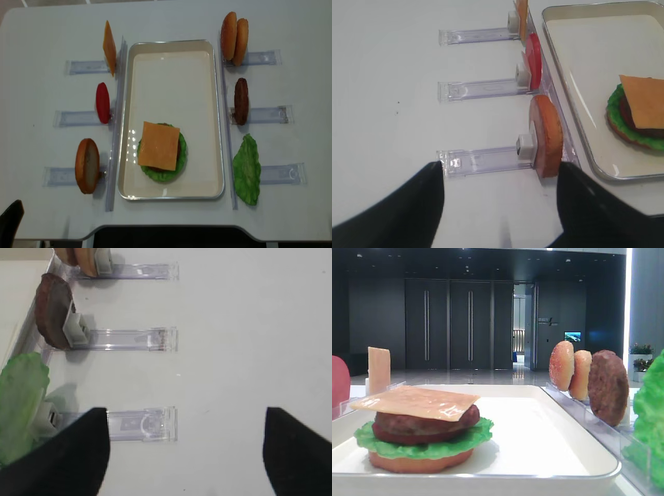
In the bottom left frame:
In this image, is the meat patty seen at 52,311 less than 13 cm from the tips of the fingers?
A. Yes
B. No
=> B.
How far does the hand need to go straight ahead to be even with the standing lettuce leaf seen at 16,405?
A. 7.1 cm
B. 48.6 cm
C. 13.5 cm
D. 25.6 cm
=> C.
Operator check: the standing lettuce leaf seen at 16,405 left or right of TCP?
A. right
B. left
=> B.
